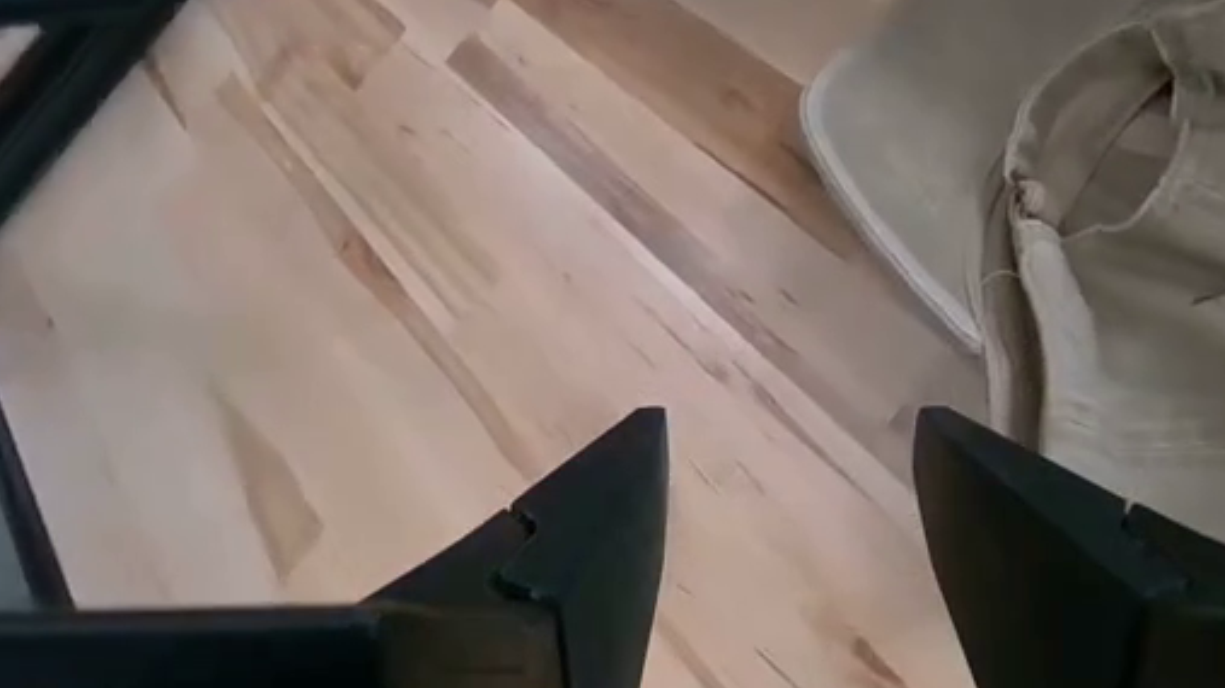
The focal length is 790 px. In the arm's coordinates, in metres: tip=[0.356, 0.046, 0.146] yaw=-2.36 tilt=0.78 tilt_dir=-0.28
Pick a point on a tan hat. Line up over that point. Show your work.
Tan hat: at (1153, 182)
Spot straight below the gripper: (976, 498)
Gap right in the picture ≈ 0.061 m
Gap up in the picture ≈ 0.091 m
Picture right, in the arm's axes = (cos(yaw), sin(yaw)) = (cos(-2.36), sin(-2.36)) = (-0.710, -0.704)
Picture up, in the arm's axes = (-sin(yaw), cos(yaw)) = (0.704, -0.710)
Move = gap right × picture right + gap up × picture up = 0.061 × (-0.710, -0.704) + 0.091 × (0.704, -0.710) = (0.021, -0.108) m
Goal = tip + move = (0.356, 0.046) + (0.021, -0.108) = (0.377, -0.062) m
Distance to move = √(0.021² + (-0.108)²) = 0.110 m
Lined up already (within 0.02 m)? 0.110 ≥ 0.02, so no
